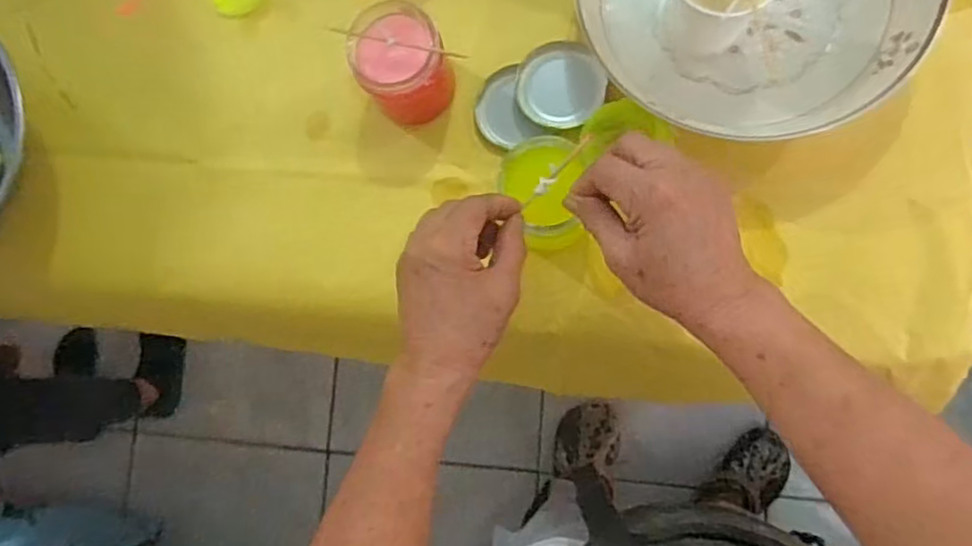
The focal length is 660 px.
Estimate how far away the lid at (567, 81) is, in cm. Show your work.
Edge pixels: (515, 86), (608, 86)
True size ≈ 7.2 cm
Size in pixels = 608 − 515 = 93 px
Depth = focal length × true size / size in pixels = 660 × 7.2 / 93 = 51.1 cm
